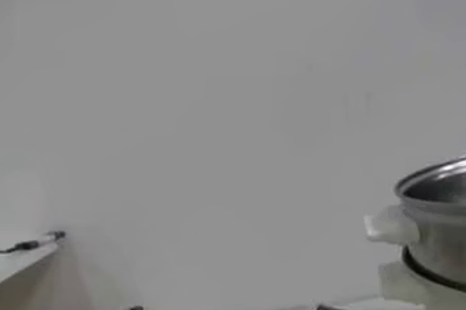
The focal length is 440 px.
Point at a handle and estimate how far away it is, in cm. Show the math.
Location: (391, 227)
Endpoints: (365, 225), (416, 225)
Span in pixels = 416 - 365 = 51 px
True span ≈ 4.8 cm
Distance from the camera = focal length × true span / span in pixels = 440 × 4.8 / 51 = 41.4 cm
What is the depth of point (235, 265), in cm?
74.9
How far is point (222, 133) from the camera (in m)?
0.713
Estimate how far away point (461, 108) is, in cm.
65.8
